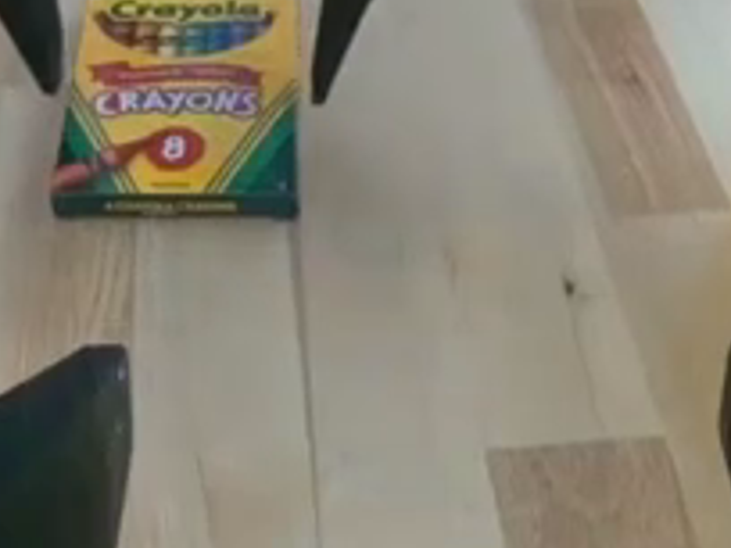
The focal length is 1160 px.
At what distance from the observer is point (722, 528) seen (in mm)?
284

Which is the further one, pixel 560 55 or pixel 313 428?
pixel 560 55

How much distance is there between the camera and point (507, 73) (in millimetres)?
386

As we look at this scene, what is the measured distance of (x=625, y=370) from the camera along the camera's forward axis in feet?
1.022

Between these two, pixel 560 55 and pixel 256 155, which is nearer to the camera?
pixel 256 155

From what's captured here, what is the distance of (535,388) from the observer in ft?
1.007

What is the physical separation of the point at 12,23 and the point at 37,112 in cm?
3.8

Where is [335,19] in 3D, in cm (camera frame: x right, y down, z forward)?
(-0.9, -7.4, 33.1)

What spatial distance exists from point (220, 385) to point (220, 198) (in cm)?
6.0

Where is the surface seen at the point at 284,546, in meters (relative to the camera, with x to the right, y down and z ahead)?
(-0.019, 0.063, 0.276)

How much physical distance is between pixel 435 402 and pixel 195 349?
65mm

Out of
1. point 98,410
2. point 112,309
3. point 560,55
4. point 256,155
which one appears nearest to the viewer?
point 98,410

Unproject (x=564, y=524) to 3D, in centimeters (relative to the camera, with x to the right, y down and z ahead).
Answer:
(4.7, 5.9, 28.3)

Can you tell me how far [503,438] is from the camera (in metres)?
0.297

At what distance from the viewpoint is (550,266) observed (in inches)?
13.12

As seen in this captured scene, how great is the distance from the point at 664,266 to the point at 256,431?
4.99 inches

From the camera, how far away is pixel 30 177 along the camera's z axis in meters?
0.348

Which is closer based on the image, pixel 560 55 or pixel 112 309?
pixel 112 309

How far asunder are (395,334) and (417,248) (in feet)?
0.104

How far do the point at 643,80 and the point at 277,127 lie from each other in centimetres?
12.5

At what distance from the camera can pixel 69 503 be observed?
0.285 ft

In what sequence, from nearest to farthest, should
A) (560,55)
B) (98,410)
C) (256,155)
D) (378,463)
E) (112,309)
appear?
(98,410) → (378,463) → (112,309) → (256,155) → (560,55)

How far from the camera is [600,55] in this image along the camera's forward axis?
39.3 cm
